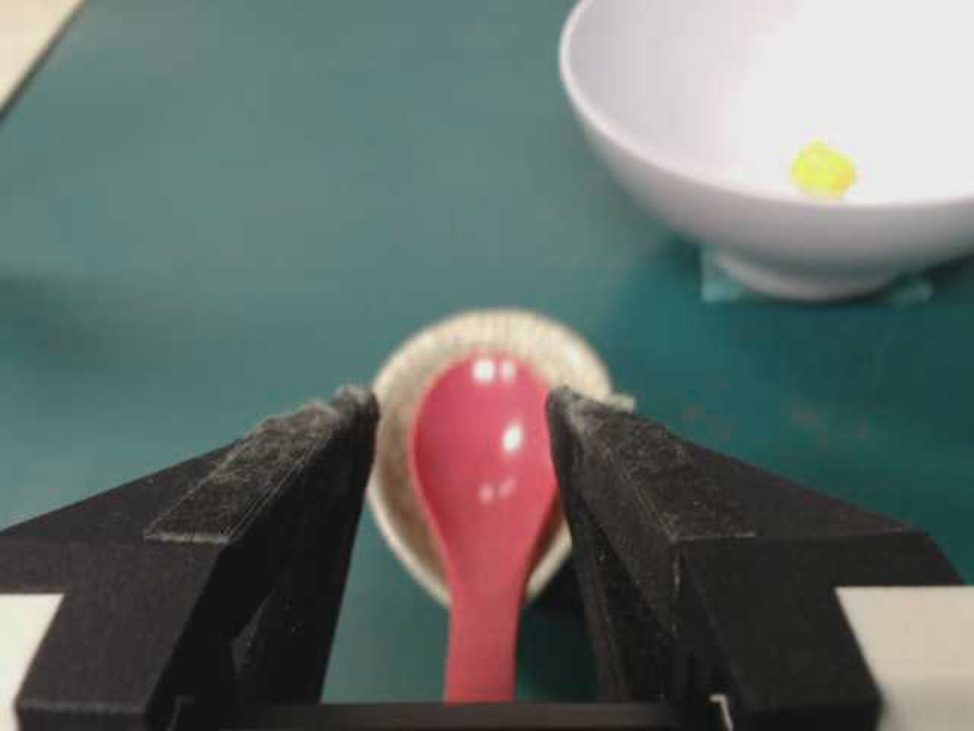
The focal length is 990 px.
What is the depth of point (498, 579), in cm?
21.3
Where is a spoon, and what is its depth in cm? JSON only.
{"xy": [478, 445], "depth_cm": 24.5}
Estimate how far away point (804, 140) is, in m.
0.328
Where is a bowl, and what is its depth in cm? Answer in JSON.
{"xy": [702, 98], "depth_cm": 32.8}
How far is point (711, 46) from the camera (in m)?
0.334
